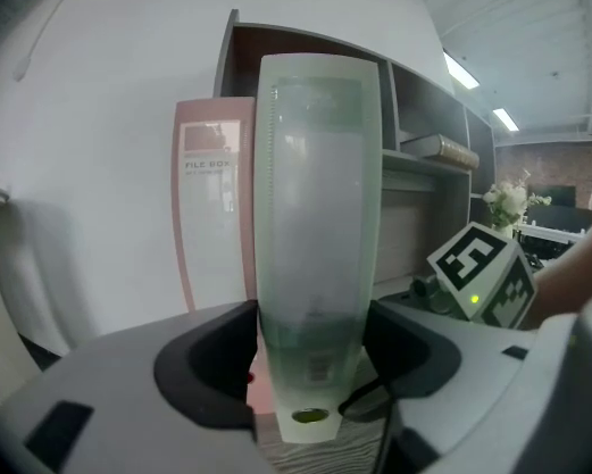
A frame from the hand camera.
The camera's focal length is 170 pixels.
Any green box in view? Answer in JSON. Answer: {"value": true}
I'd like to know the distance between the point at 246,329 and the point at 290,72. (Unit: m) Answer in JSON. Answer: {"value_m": 0.114}
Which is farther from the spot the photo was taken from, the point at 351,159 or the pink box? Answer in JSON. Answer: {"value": "pink box"}
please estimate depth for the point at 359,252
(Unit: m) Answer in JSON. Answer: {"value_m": 0.067}
